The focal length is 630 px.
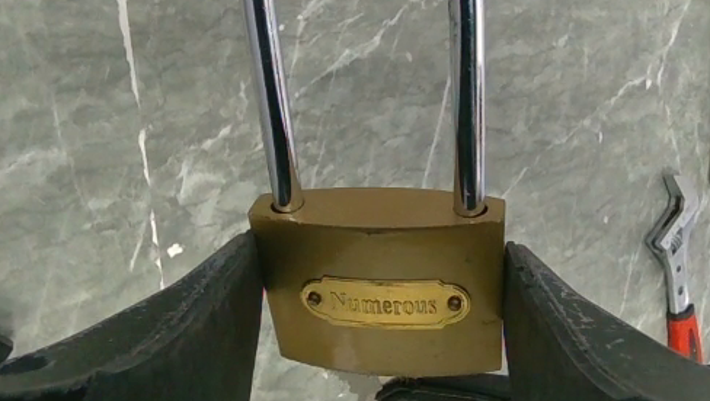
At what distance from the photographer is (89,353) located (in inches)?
3.34

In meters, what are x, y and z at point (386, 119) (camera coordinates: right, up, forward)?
(0.020, 0.050, 0.384)

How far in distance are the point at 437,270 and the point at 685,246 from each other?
1.588 ft

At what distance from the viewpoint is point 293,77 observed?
0.352 meters

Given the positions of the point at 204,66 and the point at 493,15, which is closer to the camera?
the point at 204,66

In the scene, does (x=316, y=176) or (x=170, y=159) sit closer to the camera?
(x=170, y=159)

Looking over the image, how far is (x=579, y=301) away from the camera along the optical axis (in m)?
0.102

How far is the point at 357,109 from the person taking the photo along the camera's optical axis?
373mm

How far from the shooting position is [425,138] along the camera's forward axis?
1.307 ft

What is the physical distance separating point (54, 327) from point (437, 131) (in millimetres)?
239

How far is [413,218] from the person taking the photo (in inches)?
5.27

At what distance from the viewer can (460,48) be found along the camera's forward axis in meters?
0.113

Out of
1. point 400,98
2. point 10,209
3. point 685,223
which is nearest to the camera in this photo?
point 10,209

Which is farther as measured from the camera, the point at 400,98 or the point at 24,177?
the point at 400,98

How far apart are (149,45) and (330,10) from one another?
0.103 metres

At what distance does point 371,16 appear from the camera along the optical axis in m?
0.372

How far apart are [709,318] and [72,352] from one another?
2.065ft

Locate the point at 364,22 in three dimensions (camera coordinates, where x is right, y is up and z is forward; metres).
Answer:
(0.006, 0.106, 0.370)

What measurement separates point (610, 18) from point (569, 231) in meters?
0.171

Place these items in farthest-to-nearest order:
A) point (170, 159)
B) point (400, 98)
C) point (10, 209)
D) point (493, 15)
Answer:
point (493, 15) > point (400, 98) > point (170, 159) > point (10, 209)

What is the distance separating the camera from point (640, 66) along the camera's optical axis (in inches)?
19.51

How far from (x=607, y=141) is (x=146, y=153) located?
1.135 ft

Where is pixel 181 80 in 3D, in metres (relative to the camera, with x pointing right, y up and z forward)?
(-0.087, 0.061, 0.324)
